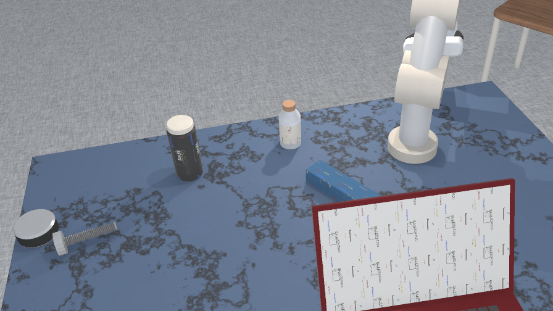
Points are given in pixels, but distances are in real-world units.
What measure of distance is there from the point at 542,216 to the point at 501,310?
0.279 meters

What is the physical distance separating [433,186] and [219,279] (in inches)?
20.31

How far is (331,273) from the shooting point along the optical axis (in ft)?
3.096

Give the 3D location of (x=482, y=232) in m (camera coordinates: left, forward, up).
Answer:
(-0.354, 0.954, -0.132)

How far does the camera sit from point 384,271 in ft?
3.130

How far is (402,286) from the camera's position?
0.965 m

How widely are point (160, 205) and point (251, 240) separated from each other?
0.234 meters

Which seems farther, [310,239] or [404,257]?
[310,239]

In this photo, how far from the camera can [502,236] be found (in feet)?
3.152

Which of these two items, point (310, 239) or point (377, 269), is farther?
point (310, 239)

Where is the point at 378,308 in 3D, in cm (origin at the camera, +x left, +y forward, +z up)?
(-17.9, 97.2, -26.9)

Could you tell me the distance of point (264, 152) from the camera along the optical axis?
1349mm

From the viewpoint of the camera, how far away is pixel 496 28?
8.290ft

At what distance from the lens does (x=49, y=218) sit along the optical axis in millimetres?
1163

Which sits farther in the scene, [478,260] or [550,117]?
[550,117]

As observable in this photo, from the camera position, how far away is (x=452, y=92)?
1507 mm

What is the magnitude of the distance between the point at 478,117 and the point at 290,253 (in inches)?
25.51
